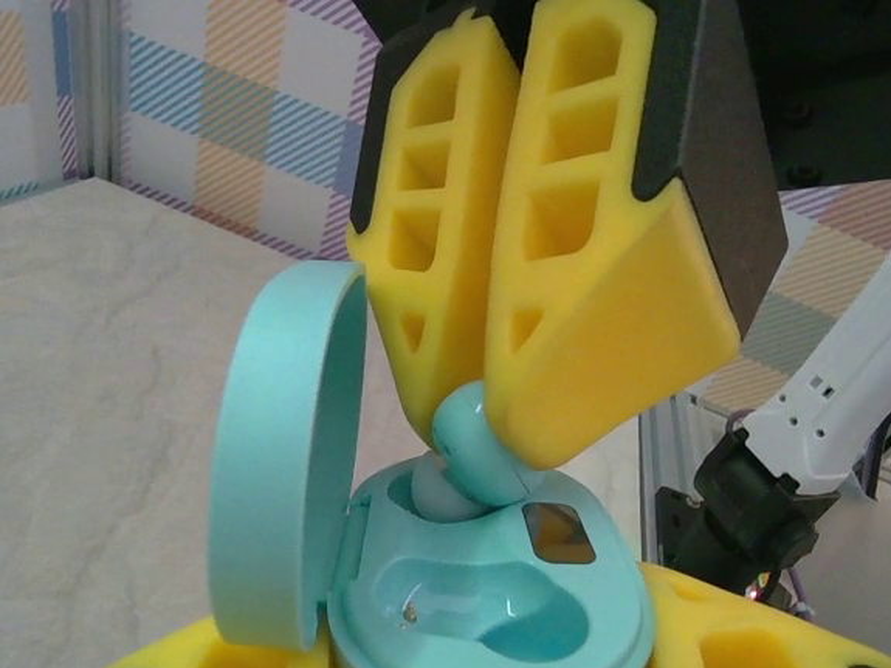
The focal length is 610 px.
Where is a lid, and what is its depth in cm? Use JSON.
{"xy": [287, 450], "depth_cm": 5.2}
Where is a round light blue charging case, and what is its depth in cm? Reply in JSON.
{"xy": [496, 622], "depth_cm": 7.1}
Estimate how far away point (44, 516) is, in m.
0.373
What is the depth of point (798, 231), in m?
0.659
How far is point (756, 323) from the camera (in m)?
0.721
